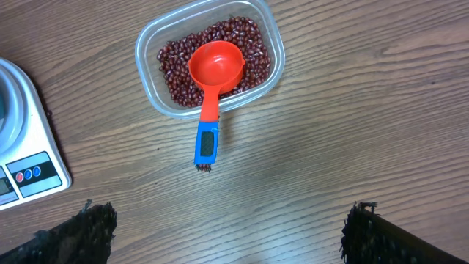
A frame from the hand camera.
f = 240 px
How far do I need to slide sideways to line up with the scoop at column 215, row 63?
For the scoop at column 215, row 63: 0.9 inches left.
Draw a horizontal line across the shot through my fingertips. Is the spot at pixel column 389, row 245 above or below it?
In the shot, the spot at pixel column 389, row 245 is below the fingertips.
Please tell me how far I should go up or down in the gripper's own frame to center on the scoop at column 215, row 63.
The gripper's vertical error to the scoop at column 215, row 63, expressed in its own frame, is 1.0 inches up.
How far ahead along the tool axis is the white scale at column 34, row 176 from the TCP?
Around 8.3 inches forward.
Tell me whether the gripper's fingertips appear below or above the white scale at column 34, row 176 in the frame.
The gripper's fingertips appear below the white scale at column 34, row 176 in the frame.
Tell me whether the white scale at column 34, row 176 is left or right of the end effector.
I'm going with left.
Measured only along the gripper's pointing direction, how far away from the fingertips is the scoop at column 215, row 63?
Around 9.1 inches forward.
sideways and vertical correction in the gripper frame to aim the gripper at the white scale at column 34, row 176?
The gripper should go 11.4 inches left and 5.2 inches down.
